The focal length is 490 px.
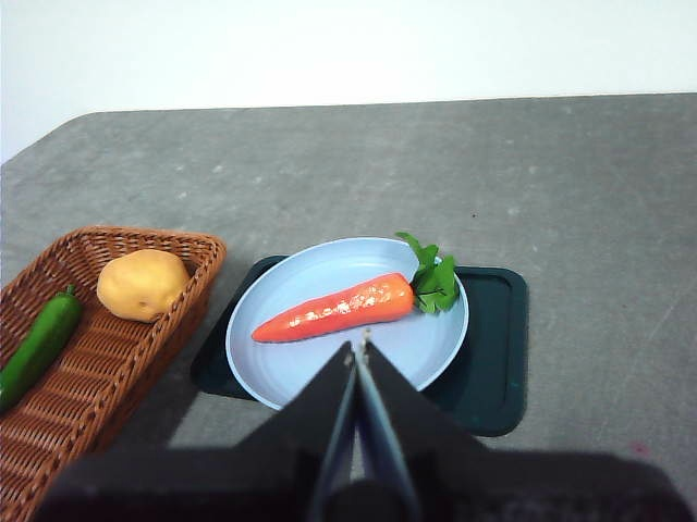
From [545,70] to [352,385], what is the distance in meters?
0.687

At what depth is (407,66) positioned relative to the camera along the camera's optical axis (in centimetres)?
72.2

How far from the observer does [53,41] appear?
33.36 inches

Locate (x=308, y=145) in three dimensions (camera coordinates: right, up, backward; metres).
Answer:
(-0.069, 0.164, -0.703)

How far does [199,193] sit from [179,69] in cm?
30.5

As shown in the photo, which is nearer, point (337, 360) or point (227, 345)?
point (337, 360)

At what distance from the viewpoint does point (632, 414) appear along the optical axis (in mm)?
331

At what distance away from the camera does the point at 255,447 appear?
0.246 ft

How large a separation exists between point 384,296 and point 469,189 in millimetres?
228

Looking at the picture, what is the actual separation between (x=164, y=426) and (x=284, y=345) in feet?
0.356

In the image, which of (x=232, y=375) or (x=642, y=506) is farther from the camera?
(x=232, y=375)

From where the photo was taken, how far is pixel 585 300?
412 mm

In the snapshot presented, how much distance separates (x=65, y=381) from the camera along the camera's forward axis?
42.0 centimetres

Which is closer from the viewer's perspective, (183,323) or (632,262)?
(183,323)

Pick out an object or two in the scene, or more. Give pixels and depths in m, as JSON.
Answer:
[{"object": "carrot", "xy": [332, 308], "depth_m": 0.399}, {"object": "blue plate", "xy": [316, 347], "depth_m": 0.406}]

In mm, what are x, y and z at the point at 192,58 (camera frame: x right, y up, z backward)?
(-269, 329, -804)

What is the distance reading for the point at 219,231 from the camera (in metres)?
0.572

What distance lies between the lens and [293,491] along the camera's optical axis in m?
0.057
